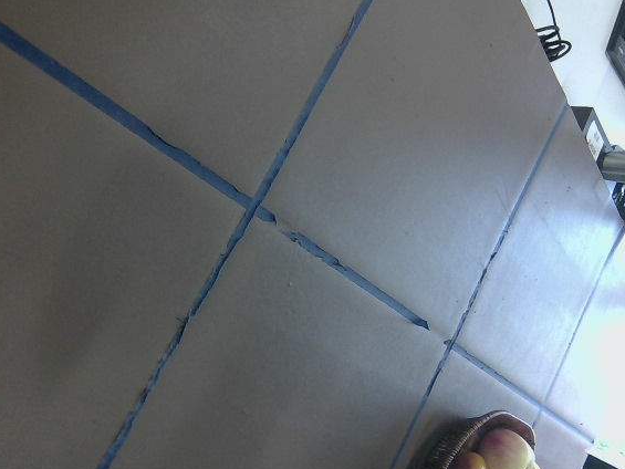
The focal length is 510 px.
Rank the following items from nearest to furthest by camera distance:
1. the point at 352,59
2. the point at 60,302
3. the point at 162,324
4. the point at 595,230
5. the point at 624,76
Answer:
1. the point at 60,302
2. the point at 162,324
3. the point at 352,59
4. the point at 595,230
5. the point at 624,76

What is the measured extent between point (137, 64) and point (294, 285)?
0.238m

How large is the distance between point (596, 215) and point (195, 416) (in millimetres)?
808

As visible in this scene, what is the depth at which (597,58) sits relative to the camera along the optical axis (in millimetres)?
1009

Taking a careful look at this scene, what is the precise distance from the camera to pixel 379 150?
52.2 cm

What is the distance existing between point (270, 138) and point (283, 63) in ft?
0.204

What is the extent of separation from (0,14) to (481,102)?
505 millimetres

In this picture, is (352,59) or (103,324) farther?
(352,59)

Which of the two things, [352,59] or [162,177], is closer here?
[162,177]

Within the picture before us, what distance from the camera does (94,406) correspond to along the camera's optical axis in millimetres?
380

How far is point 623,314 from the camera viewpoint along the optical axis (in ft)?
3.824

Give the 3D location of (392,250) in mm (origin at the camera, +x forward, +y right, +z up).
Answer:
(570, 88, -18)

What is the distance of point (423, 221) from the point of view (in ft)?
1.952

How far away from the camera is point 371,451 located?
0.628 meters

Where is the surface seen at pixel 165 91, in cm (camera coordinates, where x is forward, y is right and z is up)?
(36.3, -10.4, 10.2)

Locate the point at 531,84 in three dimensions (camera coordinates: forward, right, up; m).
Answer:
(0.686, 0.292, 0.200)

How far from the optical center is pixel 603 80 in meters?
1.047

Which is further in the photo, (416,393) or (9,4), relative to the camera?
(416,393)

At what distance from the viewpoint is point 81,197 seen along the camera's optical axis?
342mm

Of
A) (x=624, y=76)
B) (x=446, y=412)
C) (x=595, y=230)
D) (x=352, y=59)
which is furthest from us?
(x=624, y=76)

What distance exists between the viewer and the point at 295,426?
53.0 cm

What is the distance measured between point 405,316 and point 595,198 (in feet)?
1.698

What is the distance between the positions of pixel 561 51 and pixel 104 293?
29.85 inches
